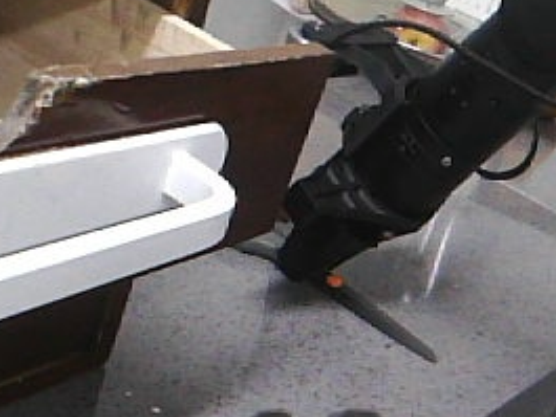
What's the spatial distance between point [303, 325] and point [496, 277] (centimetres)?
18.7 centimetres.
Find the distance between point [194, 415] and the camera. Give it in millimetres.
485 millimetres.
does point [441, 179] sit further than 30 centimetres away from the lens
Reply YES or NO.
YES.
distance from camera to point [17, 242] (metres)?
0.281 metres.
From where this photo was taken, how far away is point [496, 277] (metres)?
0.709 metres.
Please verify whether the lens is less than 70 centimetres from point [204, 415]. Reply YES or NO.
YES.
